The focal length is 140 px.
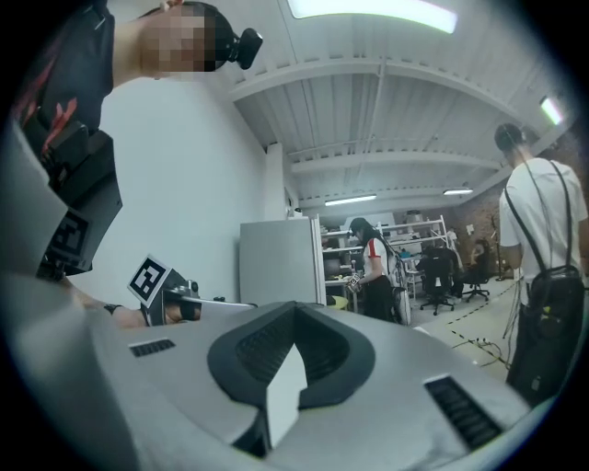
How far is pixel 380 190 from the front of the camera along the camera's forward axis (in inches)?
133.78

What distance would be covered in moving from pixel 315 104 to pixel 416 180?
3.278 m

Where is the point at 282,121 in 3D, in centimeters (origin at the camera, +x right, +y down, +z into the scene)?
(-15.4, -145.5, 152.7)

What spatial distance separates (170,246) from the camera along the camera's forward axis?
0.526 meters

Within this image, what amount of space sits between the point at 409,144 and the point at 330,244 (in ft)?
9.477

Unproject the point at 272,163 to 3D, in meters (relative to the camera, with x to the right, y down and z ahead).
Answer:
(-0.291, -0.971, 1.797)

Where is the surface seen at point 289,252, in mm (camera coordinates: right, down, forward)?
(-29, 124, 882)

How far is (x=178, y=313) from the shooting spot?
14.3cm

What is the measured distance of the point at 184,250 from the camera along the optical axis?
599 millimetres

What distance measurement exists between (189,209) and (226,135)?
31.24 inches

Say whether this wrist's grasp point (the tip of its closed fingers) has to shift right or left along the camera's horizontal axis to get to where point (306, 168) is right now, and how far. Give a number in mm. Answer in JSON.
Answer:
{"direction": "right", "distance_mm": 220}

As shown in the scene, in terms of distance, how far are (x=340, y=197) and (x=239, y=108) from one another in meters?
3.200

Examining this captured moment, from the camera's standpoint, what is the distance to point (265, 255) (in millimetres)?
889

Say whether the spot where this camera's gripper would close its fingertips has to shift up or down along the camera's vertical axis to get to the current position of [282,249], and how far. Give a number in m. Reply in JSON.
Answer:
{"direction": "down", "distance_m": 0.054}

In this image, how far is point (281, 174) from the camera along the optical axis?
1.718 meters

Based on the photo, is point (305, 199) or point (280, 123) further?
point (305, 199)

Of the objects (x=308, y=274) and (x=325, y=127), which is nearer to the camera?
(x=308, y=274)

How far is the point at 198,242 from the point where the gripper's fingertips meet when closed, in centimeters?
79.2

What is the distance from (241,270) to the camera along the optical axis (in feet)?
2.894

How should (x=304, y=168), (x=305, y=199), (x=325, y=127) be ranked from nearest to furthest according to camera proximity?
(x=325, y=127), (x=304, y=168), (x=305, y=199)

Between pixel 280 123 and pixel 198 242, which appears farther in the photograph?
pixel 280 123

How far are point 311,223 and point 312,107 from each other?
1.511 metres

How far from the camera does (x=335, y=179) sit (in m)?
2.963

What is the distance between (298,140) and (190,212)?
6.105 feet

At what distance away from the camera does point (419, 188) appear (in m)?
3.103

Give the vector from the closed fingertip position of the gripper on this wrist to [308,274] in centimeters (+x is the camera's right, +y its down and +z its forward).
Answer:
(9.9, 20.5, 73.7)

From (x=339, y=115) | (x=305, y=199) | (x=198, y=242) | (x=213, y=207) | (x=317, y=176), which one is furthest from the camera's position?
(x=305, y=199)
